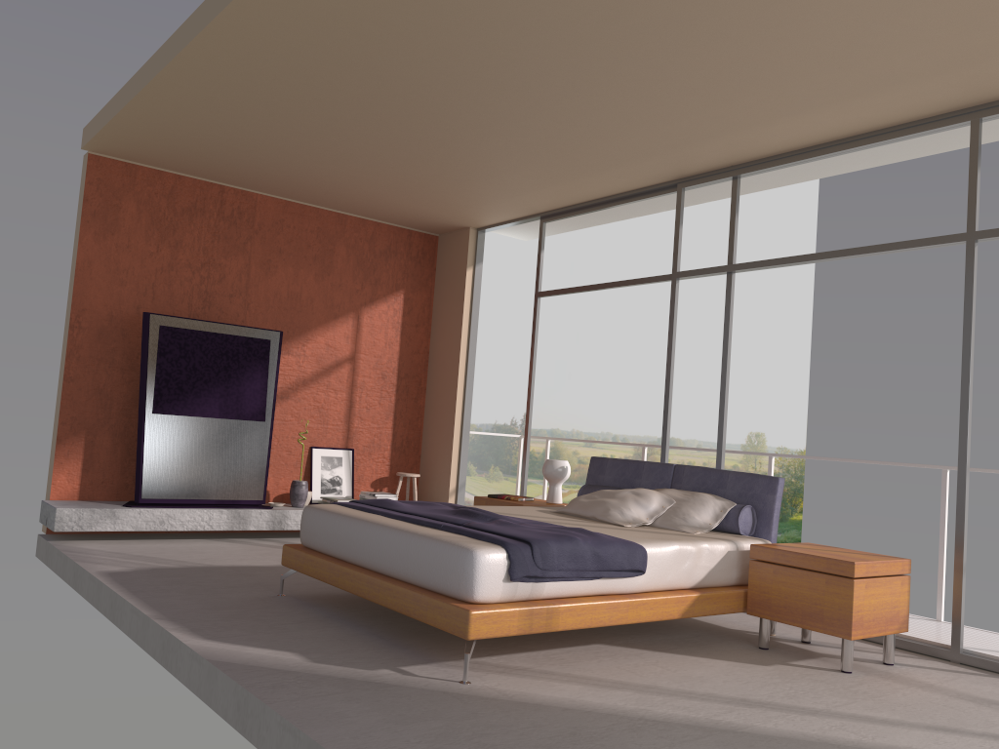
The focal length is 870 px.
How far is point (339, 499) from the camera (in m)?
8.15
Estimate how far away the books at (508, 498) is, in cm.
689.9
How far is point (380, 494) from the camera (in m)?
8.38
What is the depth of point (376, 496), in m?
8.37
